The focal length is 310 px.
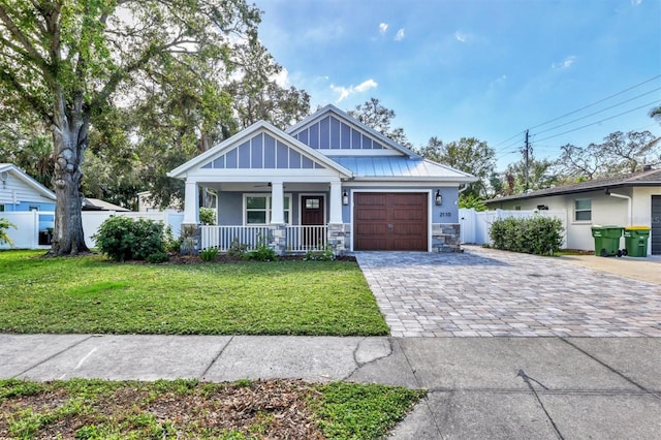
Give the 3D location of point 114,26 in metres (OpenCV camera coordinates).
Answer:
(-8.33, -7.45, 12.09)

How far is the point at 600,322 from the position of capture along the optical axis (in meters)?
4.25

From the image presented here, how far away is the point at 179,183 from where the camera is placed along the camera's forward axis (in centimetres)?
2736

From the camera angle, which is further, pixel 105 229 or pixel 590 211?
pixel 590 211

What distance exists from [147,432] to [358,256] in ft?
29.3

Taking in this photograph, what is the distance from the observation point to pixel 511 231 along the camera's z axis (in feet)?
41.5

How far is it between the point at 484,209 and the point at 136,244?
19034mm

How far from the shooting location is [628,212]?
11.7m

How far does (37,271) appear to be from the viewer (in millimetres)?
7992

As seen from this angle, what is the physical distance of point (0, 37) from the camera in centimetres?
977

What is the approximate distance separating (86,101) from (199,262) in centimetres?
801

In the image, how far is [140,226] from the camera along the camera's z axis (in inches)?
398

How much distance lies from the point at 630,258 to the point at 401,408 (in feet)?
42.6

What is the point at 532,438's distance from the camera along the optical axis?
204 centimetres

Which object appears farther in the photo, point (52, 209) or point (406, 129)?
point (406, 129)

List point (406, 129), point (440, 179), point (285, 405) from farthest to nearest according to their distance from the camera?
point (406, 129)
point (440, 179)
point (285, 405)

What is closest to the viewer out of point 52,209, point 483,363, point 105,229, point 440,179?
point 483,363

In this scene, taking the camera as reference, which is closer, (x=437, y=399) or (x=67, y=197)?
(x=437, y=399)

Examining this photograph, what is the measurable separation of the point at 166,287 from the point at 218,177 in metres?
5.38

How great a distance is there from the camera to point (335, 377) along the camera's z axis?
2803 millimetres

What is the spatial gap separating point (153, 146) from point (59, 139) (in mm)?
10373

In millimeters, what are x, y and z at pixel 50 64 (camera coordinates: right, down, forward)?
(-8974, -4974, 10047)

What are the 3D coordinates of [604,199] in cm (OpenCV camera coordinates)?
(1107, -81, 1267)
